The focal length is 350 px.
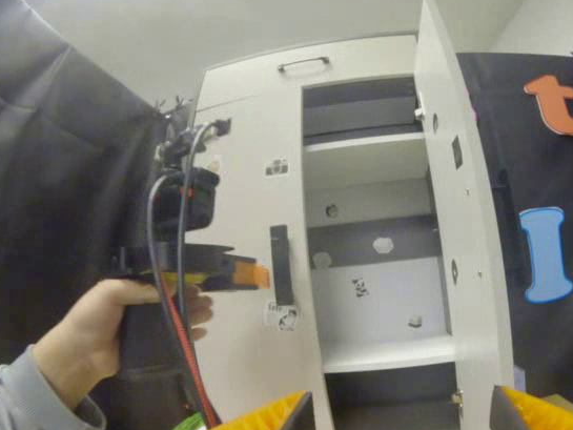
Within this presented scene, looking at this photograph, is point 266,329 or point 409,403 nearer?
point 266,329

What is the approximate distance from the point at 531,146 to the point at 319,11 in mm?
1547

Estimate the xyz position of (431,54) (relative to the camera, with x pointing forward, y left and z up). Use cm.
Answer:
(39.9, -18.2, 27.1)

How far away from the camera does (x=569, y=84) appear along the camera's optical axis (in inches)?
30.08

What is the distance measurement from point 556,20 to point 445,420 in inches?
77.02

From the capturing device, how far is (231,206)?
596mm

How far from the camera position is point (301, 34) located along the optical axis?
6.071 ft

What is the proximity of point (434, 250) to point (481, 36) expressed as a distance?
203.5 cm

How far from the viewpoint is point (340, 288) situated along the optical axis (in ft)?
2.66

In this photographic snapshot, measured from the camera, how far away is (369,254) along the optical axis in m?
0.81

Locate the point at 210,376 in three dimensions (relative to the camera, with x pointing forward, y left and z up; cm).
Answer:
(53.5, 15.9, -31.5)

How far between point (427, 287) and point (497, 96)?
2.406ft

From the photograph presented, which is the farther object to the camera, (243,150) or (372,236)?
(372,236)

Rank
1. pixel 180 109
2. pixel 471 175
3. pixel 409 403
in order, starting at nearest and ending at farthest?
1. pixel 471 175
2. pixel 409 403
3. pixel 180 109

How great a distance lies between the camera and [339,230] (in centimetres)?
83.9

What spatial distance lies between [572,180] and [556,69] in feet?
1.64

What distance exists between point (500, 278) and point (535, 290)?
0.71 m

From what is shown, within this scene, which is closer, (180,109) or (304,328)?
(304,328)

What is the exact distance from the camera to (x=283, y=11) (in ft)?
5.39

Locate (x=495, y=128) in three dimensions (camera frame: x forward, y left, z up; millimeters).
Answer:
(835, -598, 320)

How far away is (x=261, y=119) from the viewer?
2.080 ft

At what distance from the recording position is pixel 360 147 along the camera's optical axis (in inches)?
23.68

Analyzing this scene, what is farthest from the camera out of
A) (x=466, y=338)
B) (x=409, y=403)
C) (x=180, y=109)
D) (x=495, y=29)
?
(x=495, y=29)
